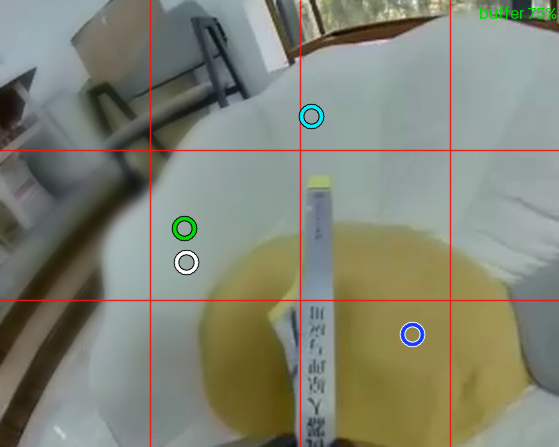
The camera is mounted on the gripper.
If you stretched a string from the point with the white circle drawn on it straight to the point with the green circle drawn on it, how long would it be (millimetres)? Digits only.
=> 59
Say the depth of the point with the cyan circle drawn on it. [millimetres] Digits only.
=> 475
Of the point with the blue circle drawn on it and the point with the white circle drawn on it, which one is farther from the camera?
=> point with the white circle drawn on it
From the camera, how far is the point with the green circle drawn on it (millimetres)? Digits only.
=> 442
